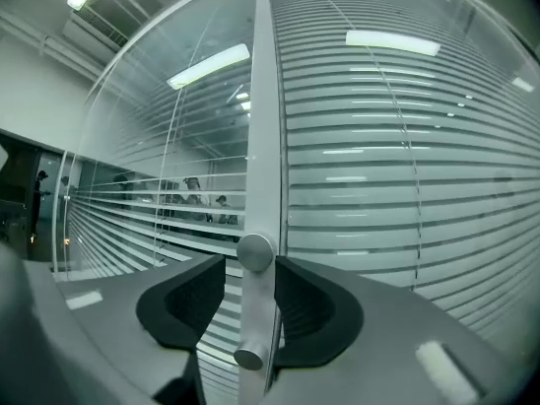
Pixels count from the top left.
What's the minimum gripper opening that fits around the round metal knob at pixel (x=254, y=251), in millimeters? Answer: It measures about 29 mm.
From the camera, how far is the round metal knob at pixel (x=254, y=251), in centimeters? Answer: About 11.2 cm.
